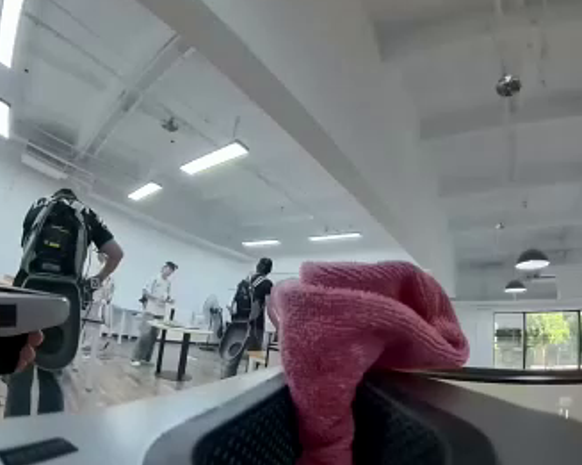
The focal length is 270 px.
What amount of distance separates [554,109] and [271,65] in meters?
3.308

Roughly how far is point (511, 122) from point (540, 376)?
321.0 centimetres

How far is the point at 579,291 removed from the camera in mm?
3510

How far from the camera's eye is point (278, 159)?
13.853ft

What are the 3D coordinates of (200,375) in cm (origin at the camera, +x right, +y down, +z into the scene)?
(-140.5, 211.3, 372.2)

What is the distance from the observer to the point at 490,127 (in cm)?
258.9

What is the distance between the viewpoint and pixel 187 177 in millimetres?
5054

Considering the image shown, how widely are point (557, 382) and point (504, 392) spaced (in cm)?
16.0

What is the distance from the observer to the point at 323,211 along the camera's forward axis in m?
5.705

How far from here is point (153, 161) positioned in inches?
182.72

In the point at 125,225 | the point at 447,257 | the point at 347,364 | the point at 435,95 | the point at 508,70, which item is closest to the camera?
the point at 347,364

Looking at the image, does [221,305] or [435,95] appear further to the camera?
[221,305]

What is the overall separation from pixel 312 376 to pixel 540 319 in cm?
639.3

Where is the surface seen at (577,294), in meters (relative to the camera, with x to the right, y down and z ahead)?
(5.655, 1.245, 3.512)

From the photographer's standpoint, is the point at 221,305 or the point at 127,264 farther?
the point at 221,305

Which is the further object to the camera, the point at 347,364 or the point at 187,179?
the point at 187,179

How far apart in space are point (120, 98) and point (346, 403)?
4085 mm

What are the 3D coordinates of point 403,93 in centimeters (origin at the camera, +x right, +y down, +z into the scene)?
(121.1, -156.8, 264.3)

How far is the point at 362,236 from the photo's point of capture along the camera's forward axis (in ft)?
17.560

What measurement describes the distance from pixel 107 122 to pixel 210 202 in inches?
111.44

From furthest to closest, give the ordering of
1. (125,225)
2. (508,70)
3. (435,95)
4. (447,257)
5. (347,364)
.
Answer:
(125,225) → (447,257) → (435,95) → (508,70) → (347,364)

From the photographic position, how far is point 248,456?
0.222ft

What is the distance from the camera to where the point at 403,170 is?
258.8cm
